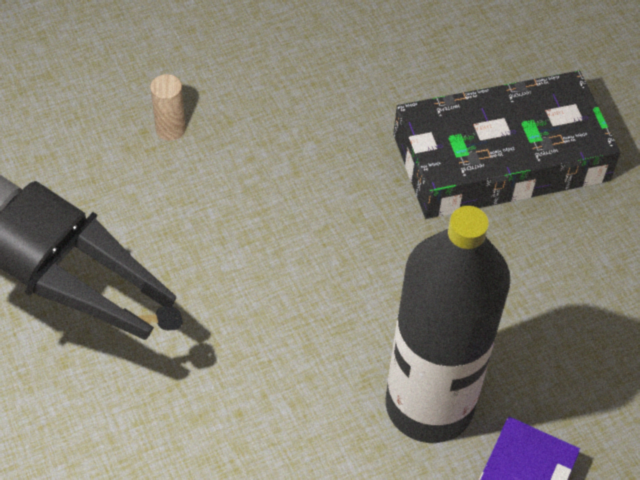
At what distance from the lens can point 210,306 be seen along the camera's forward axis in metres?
1.331

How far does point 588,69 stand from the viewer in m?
1.524

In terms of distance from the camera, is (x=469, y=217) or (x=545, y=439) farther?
(x=545, y=439)

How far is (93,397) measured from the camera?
127.0 centimetres

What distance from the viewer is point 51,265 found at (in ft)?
3.812

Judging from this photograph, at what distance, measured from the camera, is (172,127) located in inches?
56.24

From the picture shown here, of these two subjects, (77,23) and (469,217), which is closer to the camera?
(469,217)

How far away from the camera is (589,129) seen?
1.406 meters

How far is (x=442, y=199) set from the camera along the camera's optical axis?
1.374m

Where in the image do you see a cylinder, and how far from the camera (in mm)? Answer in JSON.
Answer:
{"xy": [168, 107], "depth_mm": 1400}

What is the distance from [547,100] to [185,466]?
56.0 cm

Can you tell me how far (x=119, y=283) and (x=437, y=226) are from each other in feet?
1.118

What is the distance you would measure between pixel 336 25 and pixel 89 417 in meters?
0.571

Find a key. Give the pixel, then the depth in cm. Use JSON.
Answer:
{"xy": [165, 318], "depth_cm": 118.3}

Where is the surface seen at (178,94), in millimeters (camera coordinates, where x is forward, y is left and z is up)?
(1392, 151, 155)

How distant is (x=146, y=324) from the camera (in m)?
1.164

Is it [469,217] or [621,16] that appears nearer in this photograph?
[469,217]

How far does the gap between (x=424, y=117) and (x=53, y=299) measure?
0.468 metres

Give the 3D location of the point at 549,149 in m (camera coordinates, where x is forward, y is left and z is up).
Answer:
(1.389, -0.244, 0.096)
